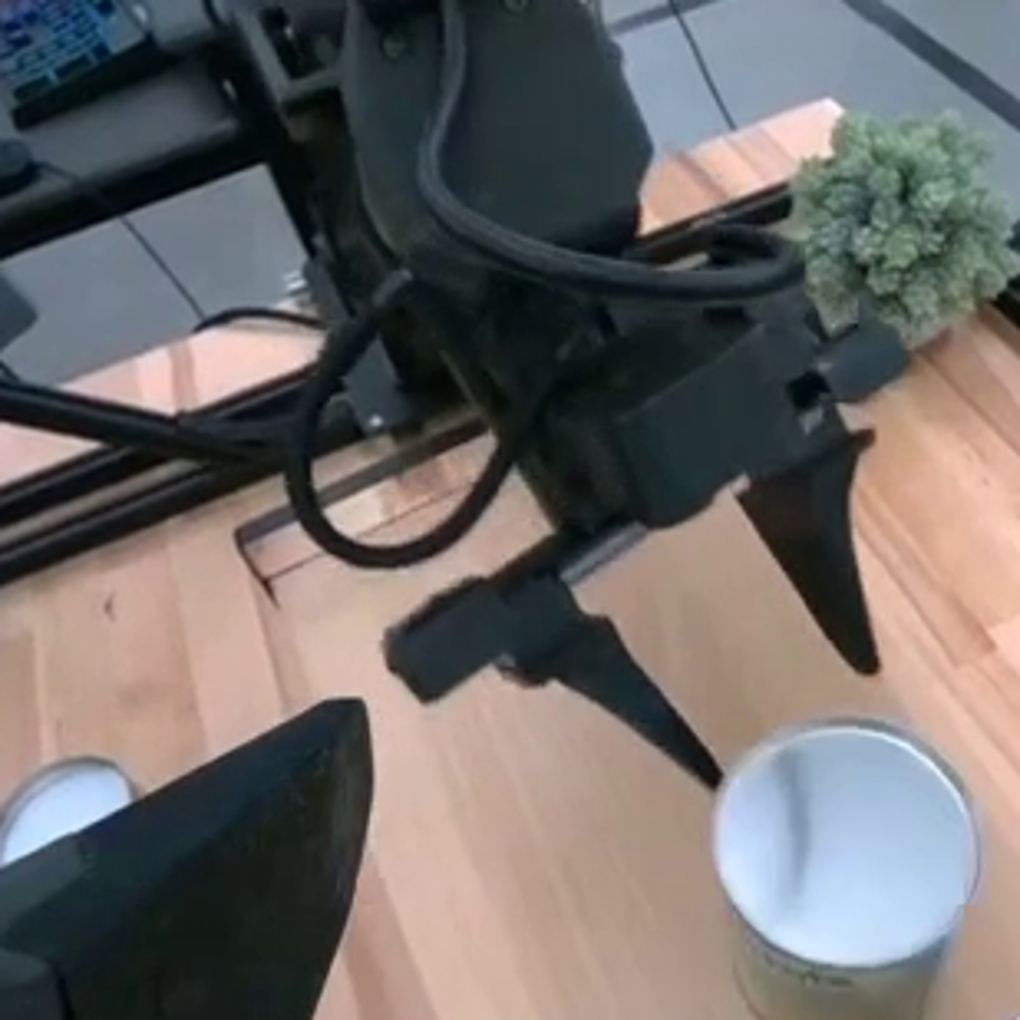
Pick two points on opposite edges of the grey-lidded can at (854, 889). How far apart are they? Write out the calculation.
Physical span ≈ 6.0 cm
Opposite edges: (724, 889), (975, 889)
Apparent span = 975 − 724 = 251 px
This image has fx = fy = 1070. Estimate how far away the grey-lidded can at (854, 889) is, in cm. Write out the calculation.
Distance from the camera = focal length × physical span ÷ apparent span = 1070 × 6.0 ÷ 251 = 25.6 cm
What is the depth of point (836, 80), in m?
2.542
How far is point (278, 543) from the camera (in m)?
0.475
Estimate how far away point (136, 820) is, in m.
0.076
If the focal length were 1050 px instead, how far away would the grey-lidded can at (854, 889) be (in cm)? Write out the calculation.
Distance from the camera = focal length × physical span ÷ apparent span = 1050 × 6.0 ÷ 251 = 25.1 cm
